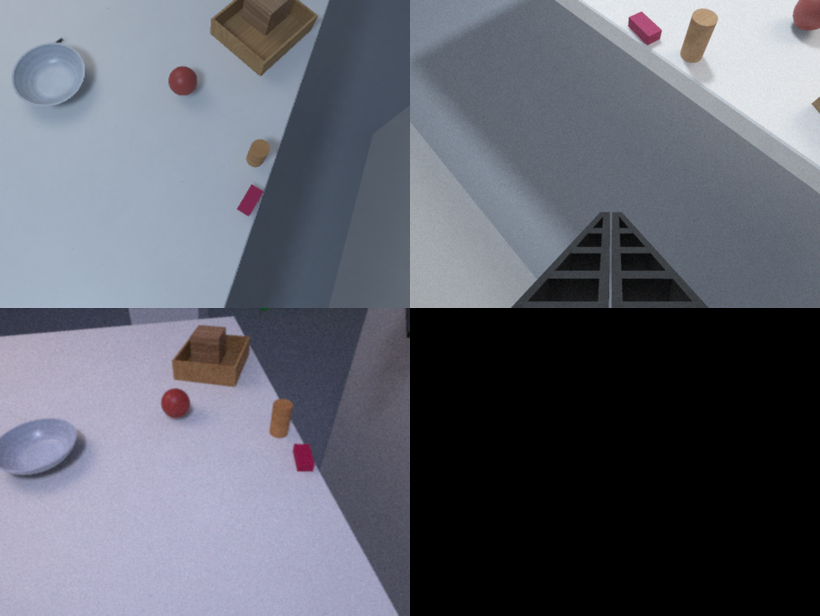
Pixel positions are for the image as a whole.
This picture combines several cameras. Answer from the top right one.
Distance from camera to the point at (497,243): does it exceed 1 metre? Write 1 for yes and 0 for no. 0
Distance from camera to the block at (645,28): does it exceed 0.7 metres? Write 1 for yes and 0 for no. 0
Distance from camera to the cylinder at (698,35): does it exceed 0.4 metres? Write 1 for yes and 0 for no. 0
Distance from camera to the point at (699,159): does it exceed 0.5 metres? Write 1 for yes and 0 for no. 1
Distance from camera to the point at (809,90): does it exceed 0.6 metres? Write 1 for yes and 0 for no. 0
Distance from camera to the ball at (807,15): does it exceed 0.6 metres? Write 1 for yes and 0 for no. 0
